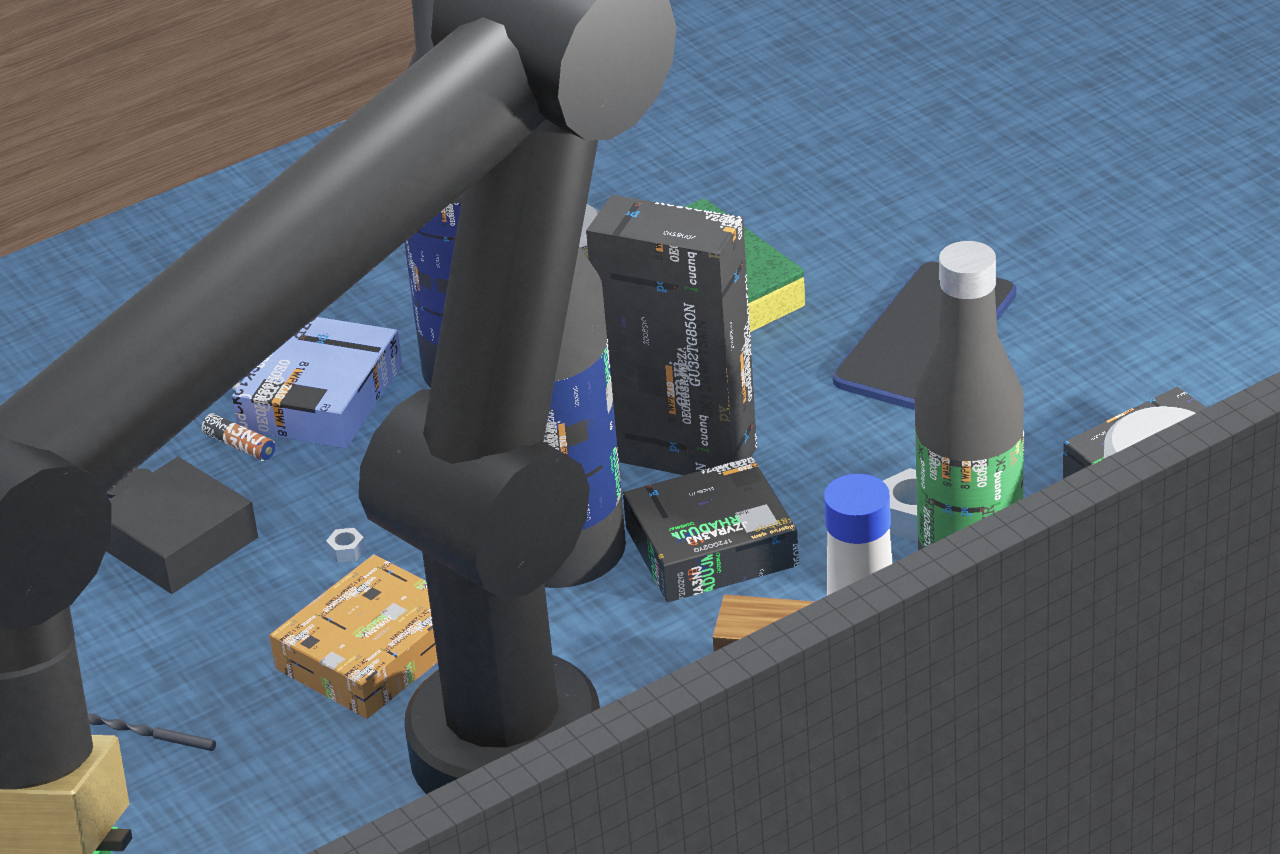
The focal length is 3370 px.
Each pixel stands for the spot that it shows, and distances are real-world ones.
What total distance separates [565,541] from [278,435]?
1.327ft

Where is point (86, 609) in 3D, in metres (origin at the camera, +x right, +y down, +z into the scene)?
(-0.326, 0.107, 1.986)

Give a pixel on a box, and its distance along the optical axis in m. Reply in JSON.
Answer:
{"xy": [320, 382], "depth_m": 2.099}

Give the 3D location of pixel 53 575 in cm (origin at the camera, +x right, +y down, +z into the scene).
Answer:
(-26.9, 6.8, 154.9)

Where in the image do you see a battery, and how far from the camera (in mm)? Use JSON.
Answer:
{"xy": [238, 437], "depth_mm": 2086}

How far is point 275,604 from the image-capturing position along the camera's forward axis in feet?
6.488

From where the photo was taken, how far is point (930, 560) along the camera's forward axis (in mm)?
1287

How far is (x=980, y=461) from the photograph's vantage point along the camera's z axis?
6.087 feet

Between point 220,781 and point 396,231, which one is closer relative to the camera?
point 396,231

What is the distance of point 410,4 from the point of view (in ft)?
13.890

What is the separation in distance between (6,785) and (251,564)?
0.441 m

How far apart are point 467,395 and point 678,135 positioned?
685 millimetres

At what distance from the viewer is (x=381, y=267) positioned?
224.3 cm

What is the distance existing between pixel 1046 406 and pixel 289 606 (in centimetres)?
48.1

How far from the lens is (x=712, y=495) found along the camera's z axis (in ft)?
6.506

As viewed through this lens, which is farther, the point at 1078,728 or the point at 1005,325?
the point at 1005,325

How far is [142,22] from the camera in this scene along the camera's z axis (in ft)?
13.924

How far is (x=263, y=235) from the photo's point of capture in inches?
62.12

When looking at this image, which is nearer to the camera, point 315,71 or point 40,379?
point 40,379
